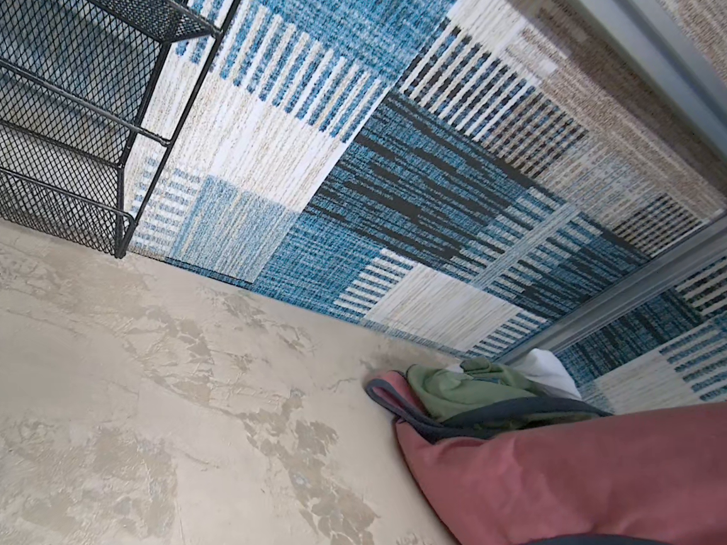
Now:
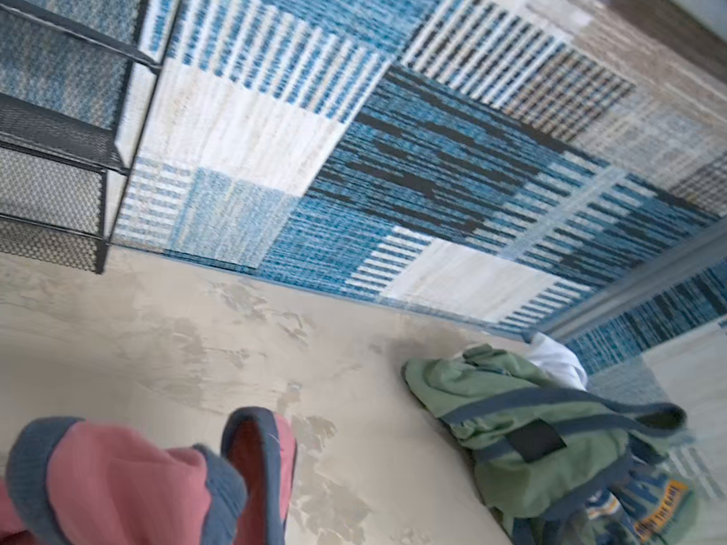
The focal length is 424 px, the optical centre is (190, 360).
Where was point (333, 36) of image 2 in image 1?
[343, 59]
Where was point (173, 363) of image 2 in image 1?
[180, 361]
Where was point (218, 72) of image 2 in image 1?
[237, 82]
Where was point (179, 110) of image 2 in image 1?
[196, 115]
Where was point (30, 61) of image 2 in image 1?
[59, 52]
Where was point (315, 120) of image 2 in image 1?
[319, 137]
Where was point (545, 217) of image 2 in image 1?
[511, 248]
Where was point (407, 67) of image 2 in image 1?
[404, 94]
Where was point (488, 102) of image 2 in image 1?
[470, 135]
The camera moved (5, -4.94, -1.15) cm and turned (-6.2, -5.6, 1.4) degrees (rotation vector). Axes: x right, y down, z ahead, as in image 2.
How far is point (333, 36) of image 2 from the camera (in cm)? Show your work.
Same point in image 1: (343, 59)
Lens distortion: small, but non-square pixels can throw off triangulation
Depth by eye ~ 35.8 cm
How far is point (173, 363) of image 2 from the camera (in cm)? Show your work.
Same point in image 1: (180, 361)
Lens distortion: small
Corrected for the turn = (180, 361) rotated by (6.2, 5.6, -1.4) degrees = (221, 315)
Shift in x = 221 - 173 = 48 px
Pixels from centre = 221 - 190 = 31 px
Depth = (focal length * move right - pixels from centre * move ahead) / shift = (424 * 5 - 31 * (-1.15)) / 48 = (2120 - (-35.65)) / 48 = 2155.65 / 48 = 44.9 cm
